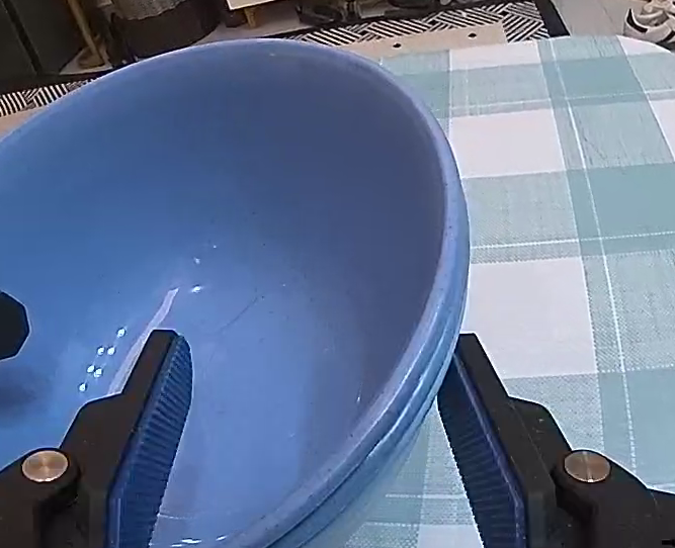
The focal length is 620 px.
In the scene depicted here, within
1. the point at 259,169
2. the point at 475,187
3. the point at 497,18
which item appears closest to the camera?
the point at 259,169

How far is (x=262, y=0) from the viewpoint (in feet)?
6.282

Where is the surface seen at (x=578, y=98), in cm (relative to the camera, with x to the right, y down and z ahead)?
(19.8, -13.8, 46.5)

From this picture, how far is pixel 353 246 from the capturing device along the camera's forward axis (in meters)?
0.190

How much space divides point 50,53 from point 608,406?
2.433 meters

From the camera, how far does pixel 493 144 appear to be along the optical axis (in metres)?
0.451

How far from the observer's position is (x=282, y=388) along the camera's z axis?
189mm

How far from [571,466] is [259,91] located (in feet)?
0.549

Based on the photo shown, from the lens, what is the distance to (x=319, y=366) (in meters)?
0.188

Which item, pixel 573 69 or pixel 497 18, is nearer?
pixel 573 69

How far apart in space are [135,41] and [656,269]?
2143 mm

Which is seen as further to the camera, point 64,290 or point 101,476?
point 64,290

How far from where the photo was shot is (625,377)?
0.291 m

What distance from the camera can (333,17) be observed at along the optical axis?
6.246 feet

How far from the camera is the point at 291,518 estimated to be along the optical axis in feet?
0.308

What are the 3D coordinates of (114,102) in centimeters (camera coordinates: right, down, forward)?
(-8.5, -6.4, 22.0)

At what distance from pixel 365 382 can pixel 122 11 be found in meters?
2.195

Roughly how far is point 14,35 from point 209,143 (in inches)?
90.46

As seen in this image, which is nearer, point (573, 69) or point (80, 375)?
point (80, 375)

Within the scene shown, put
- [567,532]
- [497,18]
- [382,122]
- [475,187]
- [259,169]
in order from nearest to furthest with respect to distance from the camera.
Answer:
[567,532] → [382,122] → [259,169] → [475,187] → [497,18]

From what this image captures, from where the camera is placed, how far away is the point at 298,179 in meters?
0.208

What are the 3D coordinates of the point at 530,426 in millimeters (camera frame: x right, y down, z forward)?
(30, 24, 93)

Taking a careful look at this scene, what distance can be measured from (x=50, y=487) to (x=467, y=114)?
0.463 metres
